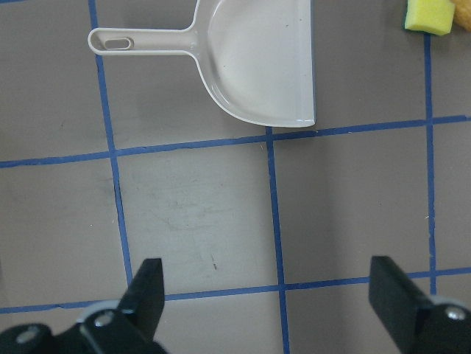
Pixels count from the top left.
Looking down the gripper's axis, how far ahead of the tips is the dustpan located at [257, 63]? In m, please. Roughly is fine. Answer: 0.37 meters
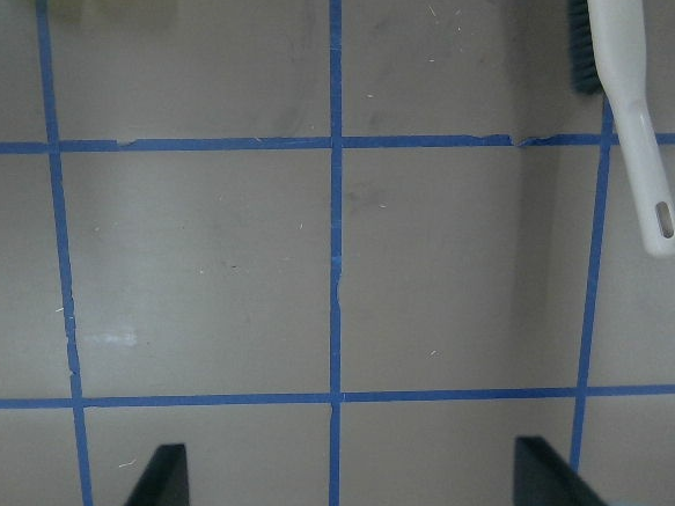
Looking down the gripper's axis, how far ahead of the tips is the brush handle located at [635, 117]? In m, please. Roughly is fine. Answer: 0.26 meters
